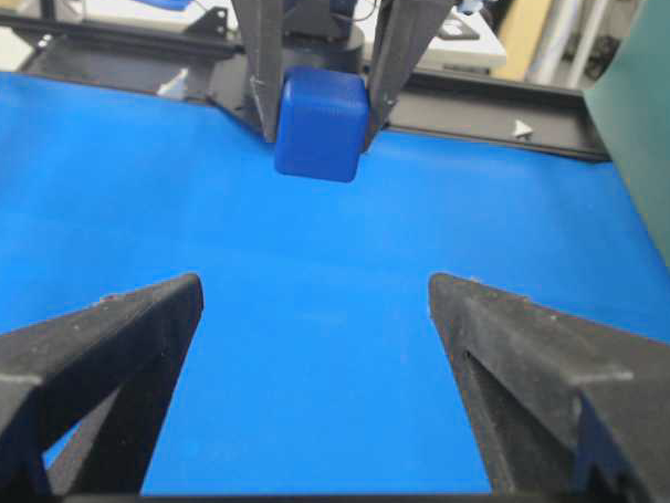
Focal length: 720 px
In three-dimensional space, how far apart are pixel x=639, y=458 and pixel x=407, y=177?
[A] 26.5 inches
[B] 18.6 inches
[A]
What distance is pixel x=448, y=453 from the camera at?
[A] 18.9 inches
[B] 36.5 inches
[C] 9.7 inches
[A]
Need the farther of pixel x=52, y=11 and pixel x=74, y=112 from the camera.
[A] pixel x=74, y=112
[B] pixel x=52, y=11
[B]
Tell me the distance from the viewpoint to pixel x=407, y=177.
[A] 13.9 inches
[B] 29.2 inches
[B]
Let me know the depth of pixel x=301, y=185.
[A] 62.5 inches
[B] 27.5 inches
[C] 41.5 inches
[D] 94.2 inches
[B]
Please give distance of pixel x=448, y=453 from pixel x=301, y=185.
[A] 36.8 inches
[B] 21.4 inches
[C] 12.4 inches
[C]
